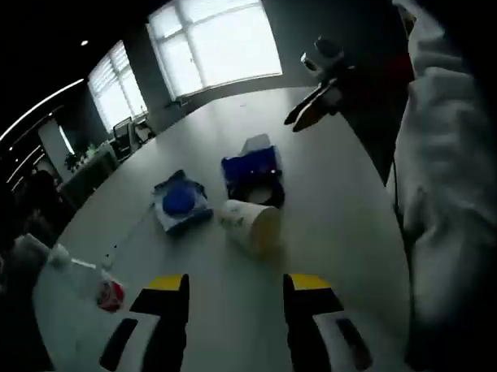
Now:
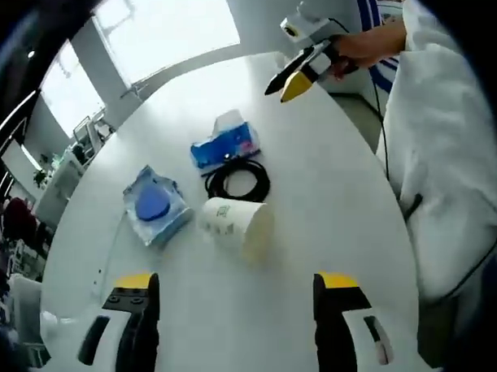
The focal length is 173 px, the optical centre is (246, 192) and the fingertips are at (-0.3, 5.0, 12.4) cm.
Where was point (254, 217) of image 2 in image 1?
[262, 216]
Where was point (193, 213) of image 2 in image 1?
[213, 211]
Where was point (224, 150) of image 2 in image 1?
[250, 167]
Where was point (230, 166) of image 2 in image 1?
[253, 180]
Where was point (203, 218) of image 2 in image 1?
[220, 214]
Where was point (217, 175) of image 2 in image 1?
[240, 185]
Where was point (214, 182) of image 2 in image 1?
[237, 191]
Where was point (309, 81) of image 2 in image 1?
[320, 113]
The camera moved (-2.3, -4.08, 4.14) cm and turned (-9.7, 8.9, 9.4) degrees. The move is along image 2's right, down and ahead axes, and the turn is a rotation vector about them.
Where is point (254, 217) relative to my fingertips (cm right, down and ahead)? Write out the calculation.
In image 1: (262, 216)
Lens distortion: small
With the camera's turn undone = (262, 216) rotated by (9.7, -8.9, -9.4) degrees = (236, 186)
Shift in y = 186 - 217 = -31 px
Pixels from centre = 186 - 192 = -6 px
Depth = (focal length · move down - pixels from centre · move ahead) / shift = (173 · (-4.08) - (-6) · 4.14) / (-31) = (-705.84 - (-24.84)) / (-31) = -681 / (-31) = 22.0 cm
Right of the camera = (x - centre x) · depth / focal length = (254 - 246) · 22.0 / 173 = 1.0 cm
Down from the camera = (y - centre y) · depth / focal length = (217 - 192) · 22.0 / 173 = 3.2 cm
Offset = (right, down, depth) - fingertips = (1.0, 3.2, 22.0) - (-0.3, 5.0, 12.4) = (1.3, -1.8, 9.6) cm
Would the fingertips close on that exact spot? no
